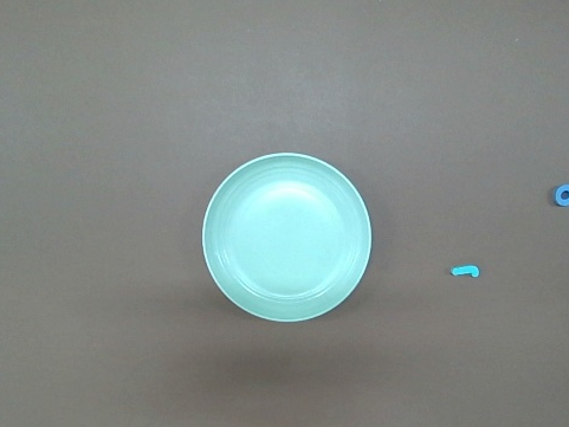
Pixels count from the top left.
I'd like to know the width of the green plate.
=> About 7.7 in
